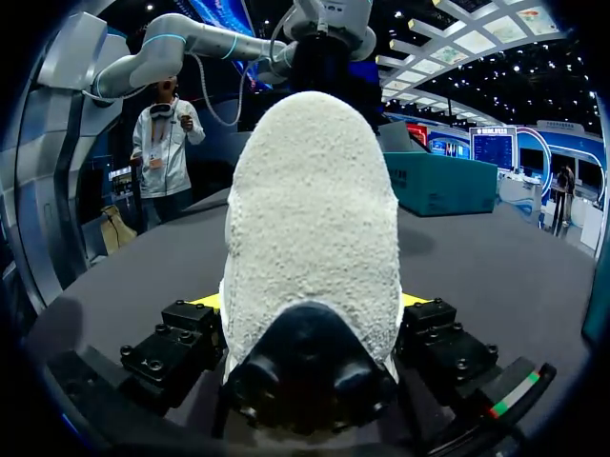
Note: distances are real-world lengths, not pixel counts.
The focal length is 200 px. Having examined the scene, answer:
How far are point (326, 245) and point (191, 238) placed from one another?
0.328 m

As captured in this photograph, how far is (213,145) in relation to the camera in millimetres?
2355

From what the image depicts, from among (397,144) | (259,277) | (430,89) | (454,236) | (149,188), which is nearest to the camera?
(259,277)

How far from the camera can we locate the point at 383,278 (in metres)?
0.063

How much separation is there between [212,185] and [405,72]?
667.4cm

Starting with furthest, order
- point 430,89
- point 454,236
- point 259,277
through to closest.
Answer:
point 430,89 > point 454,236 > point 259,277

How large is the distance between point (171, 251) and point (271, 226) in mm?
281

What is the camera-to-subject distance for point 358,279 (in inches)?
2.38

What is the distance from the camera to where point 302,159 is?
68mm

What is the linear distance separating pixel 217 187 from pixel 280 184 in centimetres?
275.2

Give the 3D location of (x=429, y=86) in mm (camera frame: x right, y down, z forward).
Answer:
(4212, -4687, 5017)

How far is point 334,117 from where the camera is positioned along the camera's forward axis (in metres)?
0.071

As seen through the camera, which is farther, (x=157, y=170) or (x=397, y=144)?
(x=157, y=170)

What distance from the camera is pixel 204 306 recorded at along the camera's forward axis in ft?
0.264

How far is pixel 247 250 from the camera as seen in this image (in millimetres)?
63

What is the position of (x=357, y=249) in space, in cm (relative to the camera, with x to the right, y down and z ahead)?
(1.5, 1.0, 6.2)

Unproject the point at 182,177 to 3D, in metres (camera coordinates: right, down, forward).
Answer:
(-0.863, -0.284, 1.160)

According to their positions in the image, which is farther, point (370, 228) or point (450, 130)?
point (450, 130)

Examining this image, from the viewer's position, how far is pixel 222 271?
21.3 cm

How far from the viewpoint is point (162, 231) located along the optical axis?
0.339m

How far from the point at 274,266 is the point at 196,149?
2.918m

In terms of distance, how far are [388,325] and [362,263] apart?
0.026m
